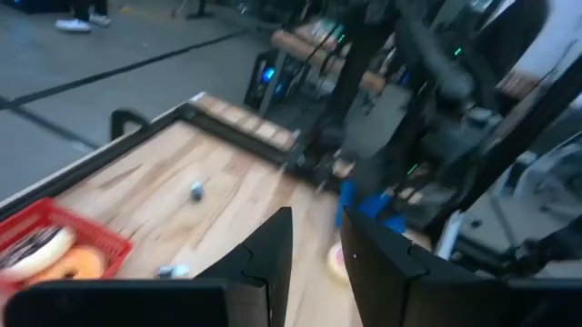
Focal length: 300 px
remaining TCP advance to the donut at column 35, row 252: 20.2 cm.
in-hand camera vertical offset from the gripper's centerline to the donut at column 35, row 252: Down by 16.7 cm.
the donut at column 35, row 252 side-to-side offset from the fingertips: Left by 32.7 cm.
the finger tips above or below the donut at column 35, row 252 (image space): Above.
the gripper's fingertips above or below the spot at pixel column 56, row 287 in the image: Above.
